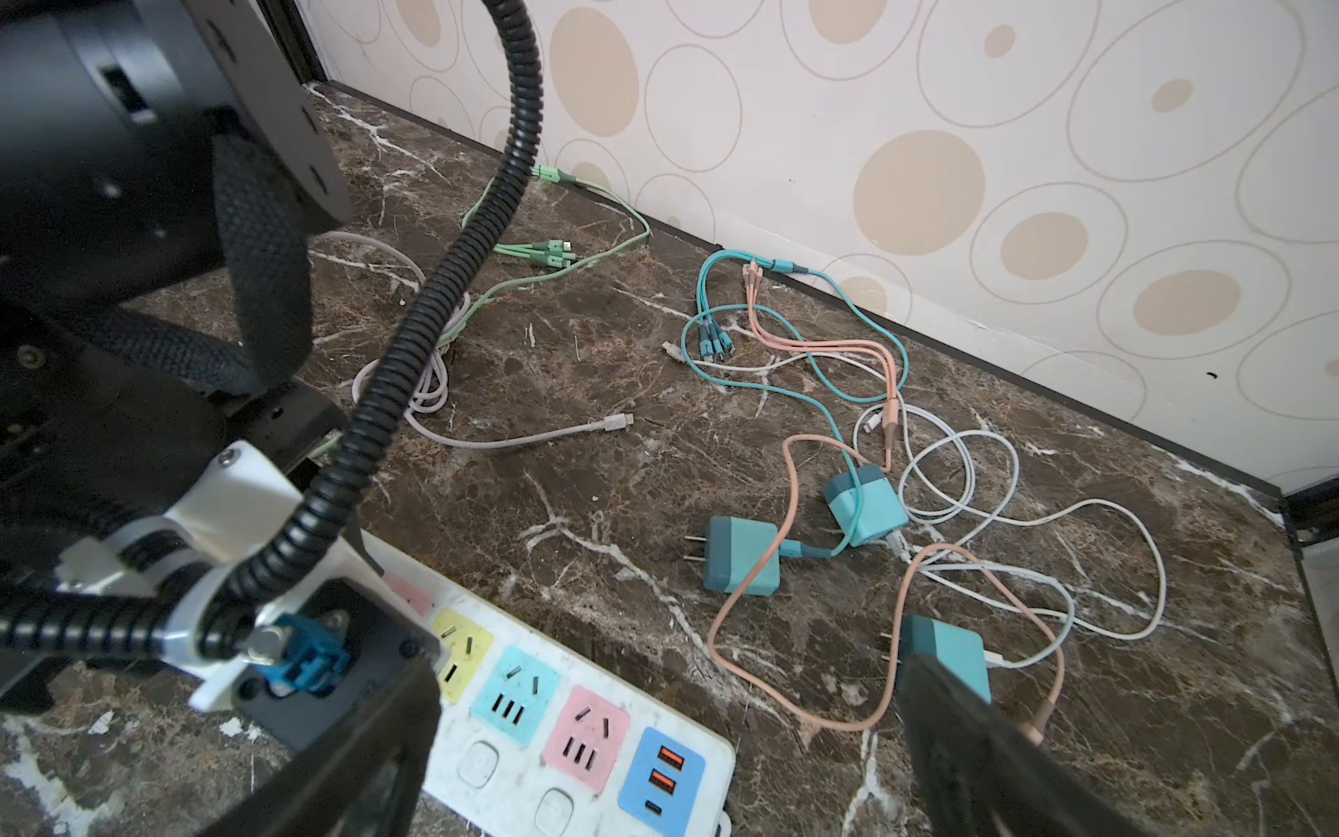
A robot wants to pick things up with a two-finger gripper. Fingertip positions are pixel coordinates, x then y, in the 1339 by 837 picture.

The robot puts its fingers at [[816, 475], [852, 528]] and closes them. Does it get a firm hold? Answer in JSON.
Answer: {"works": false, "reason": "finger_hits_object"}

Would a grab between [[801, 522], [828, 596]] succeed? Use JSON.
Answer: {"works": true}

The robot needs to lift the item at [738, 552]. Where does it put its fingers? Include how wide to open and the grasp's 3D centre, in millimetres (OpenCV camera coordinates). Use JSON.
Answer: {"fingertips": [[780, 507], [822, 580]], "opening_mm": 53, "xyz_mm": [90, 84, 322]}

